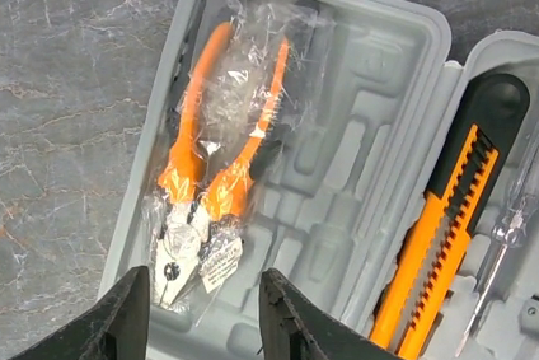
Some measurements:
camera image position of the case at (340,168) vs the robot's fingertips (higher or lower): Higher
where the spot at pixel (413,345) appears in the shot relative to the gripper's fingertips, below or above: Below
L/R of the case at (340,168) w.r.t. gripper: Right
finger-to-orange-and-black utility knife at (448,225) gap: 0.137 metres
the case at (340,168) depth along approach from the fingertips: 0.084 metres
